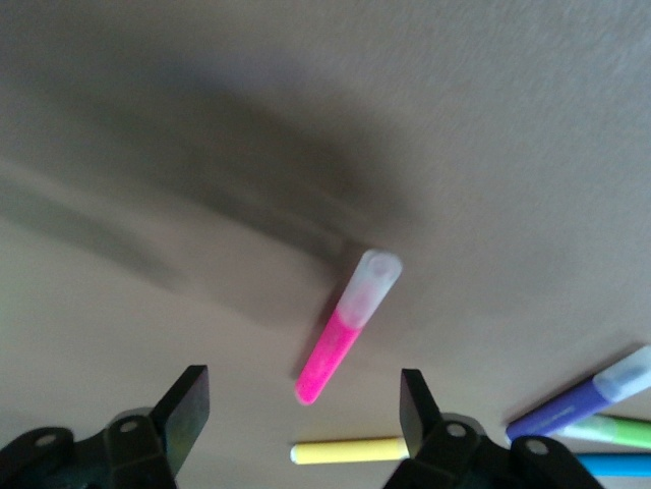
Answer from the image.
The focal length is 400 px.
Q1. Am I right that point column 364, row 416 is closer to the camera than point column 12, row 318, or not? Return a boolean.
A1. False

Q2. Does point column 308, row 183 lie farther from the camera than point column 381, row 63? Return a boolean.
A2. True

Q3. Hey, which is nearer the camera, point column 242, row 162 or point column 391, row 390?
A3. Point column 242, row 162.

